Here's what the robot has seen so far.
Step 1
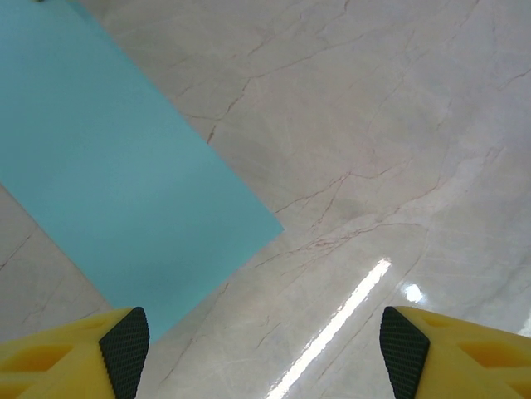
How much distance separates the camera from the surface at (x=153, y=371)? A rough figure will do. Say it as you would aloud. Seventeen centimetres.
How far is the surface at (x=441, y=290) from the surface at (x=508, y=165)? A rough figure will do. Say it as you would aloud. Eleven centimetres.
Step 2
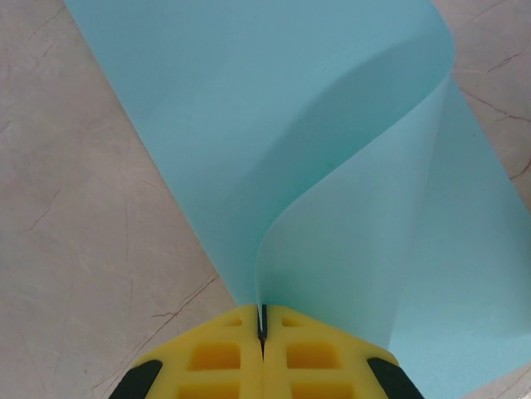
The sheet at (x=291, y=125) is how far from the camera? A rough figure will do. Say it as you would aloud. Ten centimetres.
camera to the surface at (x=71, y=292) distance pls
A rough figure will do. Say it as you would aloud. Eleven centimetres.
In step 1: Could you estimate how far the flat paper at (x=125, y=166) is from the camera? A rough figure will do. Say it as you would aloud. Eighteen centimetres.
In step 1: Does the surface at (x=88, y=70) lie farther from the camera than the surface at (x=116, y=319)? Yes.
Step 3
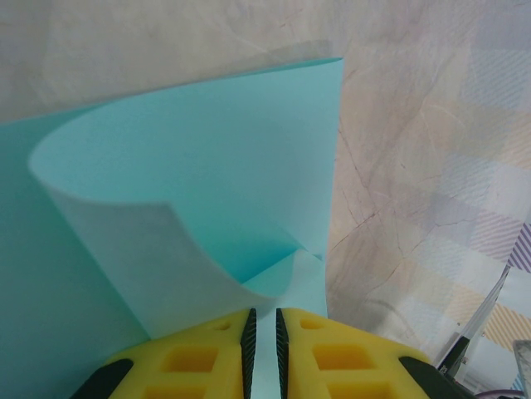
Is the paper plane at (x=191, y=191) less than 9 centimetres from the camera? Yes.
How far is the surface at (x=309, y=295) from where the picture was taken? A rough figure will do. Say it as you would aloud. Eleven centimetres.
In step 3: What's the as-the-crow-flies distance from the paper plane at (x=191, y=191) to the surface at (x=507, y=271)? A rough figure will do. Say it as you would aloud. Seventy centimetres.
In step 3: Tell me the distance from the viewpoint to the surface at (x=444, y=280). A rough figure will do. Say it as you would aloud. Twenty-five centimetres.
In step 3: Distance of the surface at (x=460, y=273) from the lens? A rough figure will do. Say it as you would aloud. Twenty-nine centimetres.
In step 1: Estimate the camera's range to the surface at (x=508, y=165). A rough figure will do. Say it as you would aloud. Twenty-three centimetres.
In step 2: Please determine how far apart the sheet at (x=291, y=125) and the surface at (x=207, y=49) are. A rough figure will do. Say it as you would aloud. Four centimetres.
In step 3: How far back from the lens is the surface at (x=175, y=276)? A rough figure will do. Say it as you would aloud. Seven centimetres.
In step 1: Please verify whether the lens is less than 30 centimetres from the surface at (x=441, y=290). Yes.
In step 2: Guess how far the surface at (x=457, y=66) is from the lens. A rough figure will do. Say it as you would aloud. Ten centimetres.
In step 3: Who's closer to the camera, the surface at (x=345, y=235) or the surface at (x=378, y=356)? The surface at (x=378, y=356).
